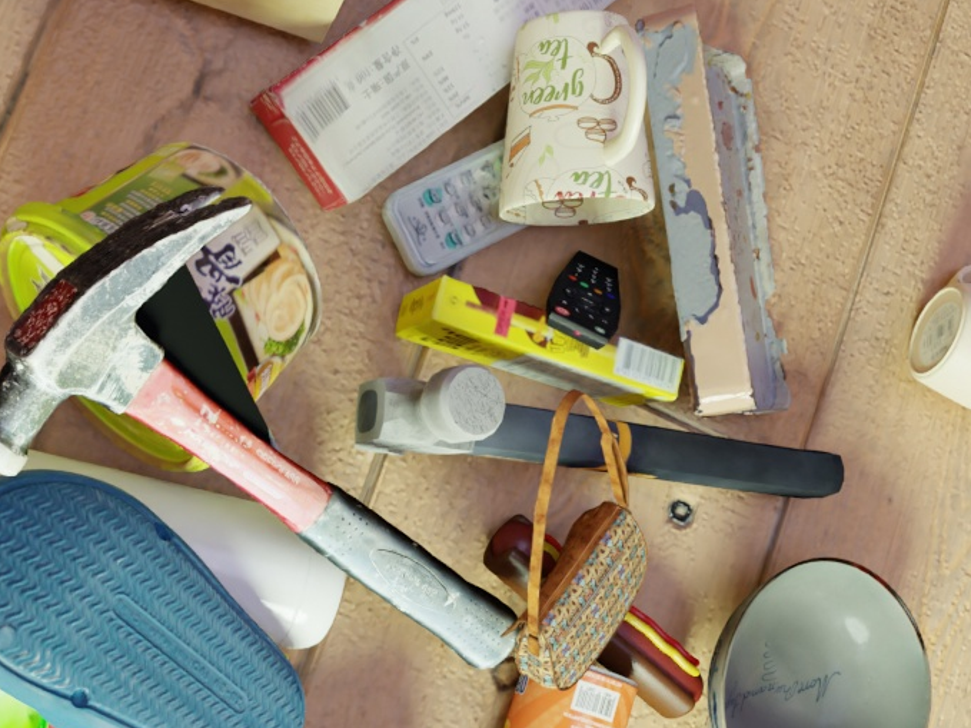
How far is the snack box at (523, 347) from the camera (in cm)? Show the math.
Edges: (401, 300), (679, 389)
Actual size across the line of sight ≈ 16.0 cm
Size in the image = √((679 - 401)² + (389 - 300)²) = 292 px
Focal length ≈ 1310 px
Distance = focal length · actual size / size in the image = 1310 · 16.0 / 292 = 71.8 cm
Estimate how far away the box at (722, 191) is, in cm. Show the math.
Edges: (688, 13), (738, 412)
Actual size across the line of sight ≈ 22.6 cm
Size in the image = √((738 - 688)² + (412 - 13)²) = 402 px
Distance = focal length · actual size / size in the image = 1310 · 22.6 / 402 = 73.6 cm
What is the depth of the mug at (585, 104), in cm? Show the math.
Edges: (576, 11), (576, 225)
Actual size across the line of sight ≈ 11.0 cm
Size in the image = 225 - 11 = 214 px
Distance = focal length · actual size / size in the image = 1310 · 11.0 / 214 = 67.3 cm
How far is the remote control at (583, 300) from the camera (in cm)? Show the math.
Edges: (605, 262), (570, 336)
Actual size across the line of sight ≈ 4.5 cm
Size in the image = √((605 - 570)² + (336 - 262)²) = 82 px
Distance = focal length · actual size / size in the image = 1310 · 4.5 / 82 = 71.9 cm
